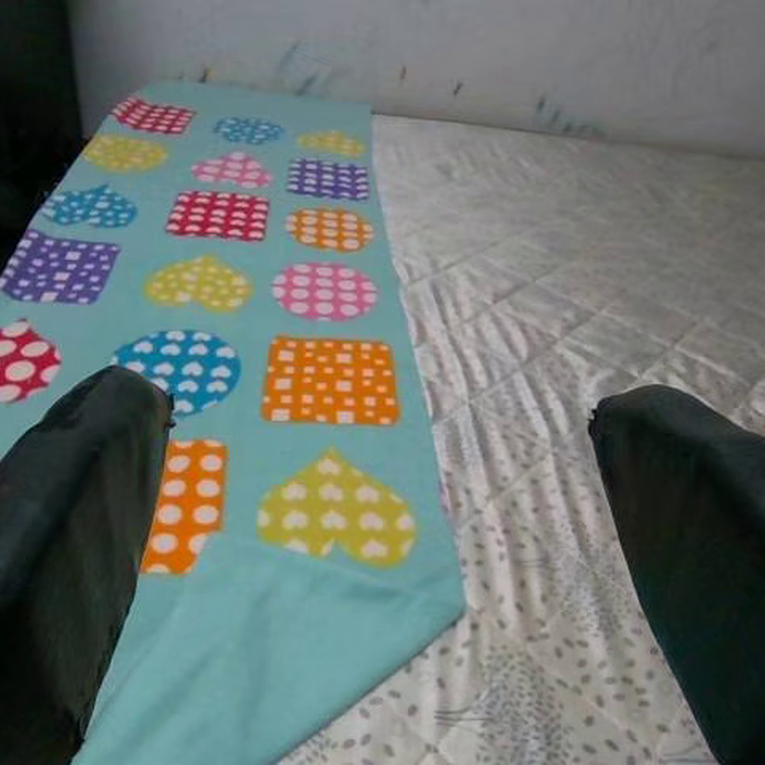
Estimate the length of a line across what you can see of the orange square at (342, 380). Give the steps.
True span ~ 13.4 cm
Endpoints: (266, 378), (395, 383)
Span in the image = sqrt((395 - 266)**2 + (383 - 378)**2) = 129 px
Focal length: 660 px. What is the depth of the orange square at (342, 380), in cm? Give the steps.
Depth = focal length * true span / span in the image = 660 * 13.4 / 129 = 68.6 cm
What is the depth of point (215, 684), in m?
0.412
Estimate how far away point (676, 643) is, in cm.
8.2
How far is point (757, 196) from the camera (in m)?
1.270
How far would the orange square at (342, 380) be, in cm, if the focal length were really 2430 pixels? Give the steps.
Depth = focal length * true span / span in the image = 2430 * 13.4 / 129 = 252.4 cm
